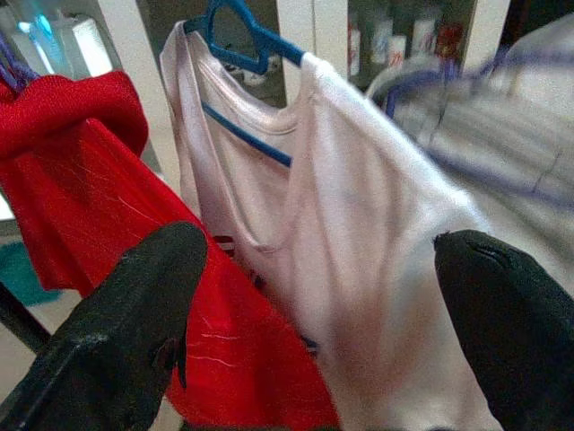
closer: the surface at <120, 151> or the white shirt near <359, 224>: the surface at <120, 151>
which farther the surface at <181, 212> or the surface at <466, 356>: the surface at <181, 212>
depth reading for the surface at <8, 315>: 38 centimeters
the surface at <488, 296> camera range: 8 centimeters
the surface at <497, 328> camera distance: 7 centimeters
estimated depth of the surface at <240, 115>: 28 centimeters
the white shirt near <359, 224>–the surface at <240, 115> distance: 12 centimeters
